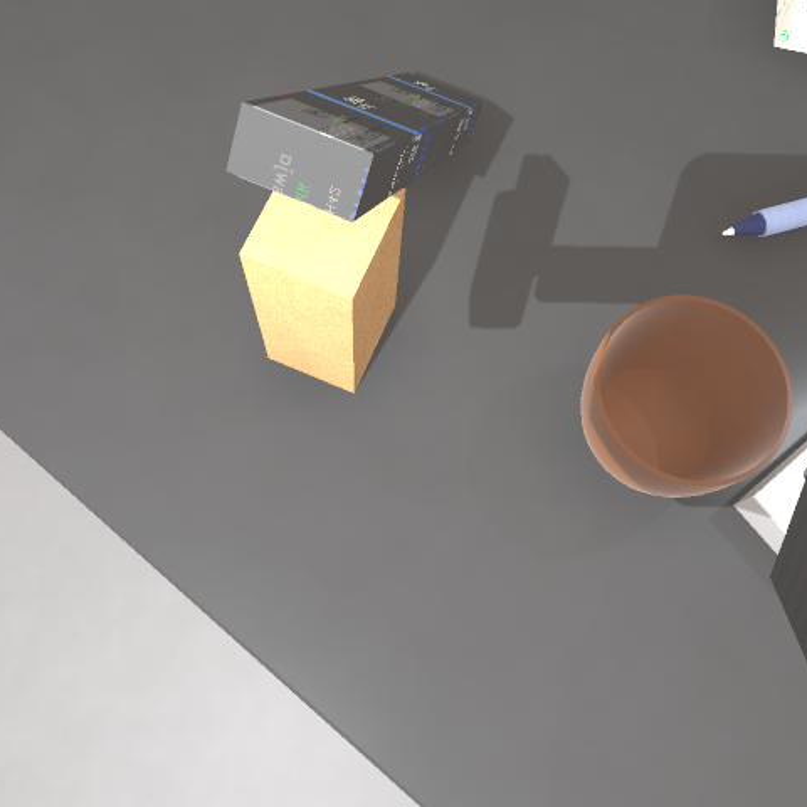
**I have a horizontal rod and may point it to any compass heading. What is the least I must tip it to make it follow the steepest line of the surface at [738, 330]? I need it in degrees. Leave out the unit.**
88

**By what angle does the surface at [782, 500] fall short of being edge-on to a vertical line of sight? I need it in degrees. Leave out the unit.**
90

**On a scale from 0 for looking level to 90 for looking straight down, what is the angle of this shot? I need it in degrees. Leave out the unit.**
72

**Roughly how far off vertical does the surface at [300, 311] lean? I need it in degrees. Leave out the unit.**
0

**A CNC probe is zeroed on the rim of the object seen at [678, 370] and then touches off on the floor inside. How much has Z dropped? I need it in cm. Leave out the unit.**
6

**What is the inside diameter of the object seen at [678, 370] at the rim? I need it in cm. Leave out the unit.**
9

